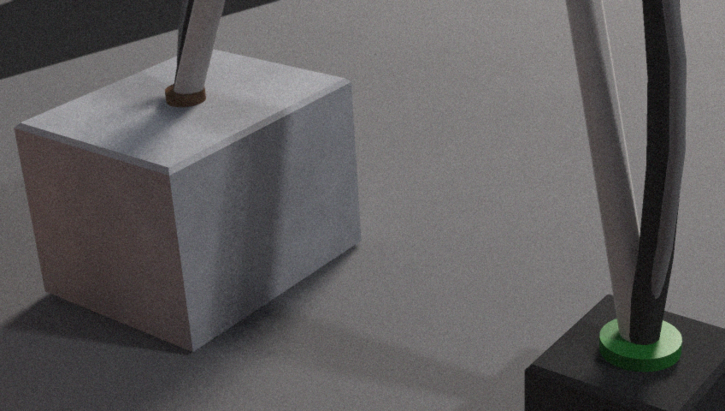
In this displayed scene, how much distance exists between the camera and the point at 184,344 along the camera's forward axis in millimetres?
503

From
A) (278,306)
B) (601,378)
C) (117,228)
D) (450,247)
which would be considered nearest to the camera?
(601,378)

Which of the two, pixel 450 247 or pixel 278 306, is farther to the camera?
pixel 450 247

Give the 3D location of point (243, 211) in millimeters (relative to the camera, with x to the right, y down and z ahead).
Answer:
(-47, 2, 506)

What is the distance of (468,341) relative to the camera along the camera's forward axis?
50.1 centimetres

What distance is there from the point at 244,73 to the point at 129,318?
4.64 inches

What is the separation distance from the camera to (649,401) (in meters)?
0.41

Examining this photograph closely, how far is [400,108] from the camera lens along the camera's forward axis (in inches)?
28.45

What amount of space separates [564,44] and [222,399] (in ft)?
1.36

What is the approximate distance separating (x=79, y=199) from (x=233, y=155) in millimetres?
68

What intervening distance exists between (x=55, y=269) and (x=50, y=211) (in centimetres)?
2.9

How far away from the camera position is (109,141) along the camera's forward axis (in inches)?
19.44

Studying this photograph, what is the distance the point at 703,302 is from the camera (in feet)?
1.70

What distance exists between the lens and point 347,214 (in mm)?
564

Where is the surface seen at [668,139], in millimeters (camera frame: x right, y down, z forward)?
(98, -21, 408)

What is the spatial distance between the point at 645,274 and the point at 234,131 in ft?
0.56

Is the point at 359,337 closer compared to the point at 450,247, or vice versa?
the point at 359,337

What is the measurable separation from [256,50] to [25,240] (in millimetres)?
268

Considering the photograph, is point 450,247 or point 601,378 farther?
point 450,247

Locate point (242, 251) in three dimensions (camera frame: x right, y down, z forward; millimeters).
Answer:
(-48, 18, 511)

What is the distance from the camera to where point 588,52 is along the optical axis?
426 mm

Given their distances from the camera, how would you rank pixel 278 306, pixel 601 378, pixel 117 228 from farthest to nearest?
pixel 278 306
pixel 117 228
pixel 601 378

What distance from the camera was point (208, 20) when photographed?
50.6 centimetres
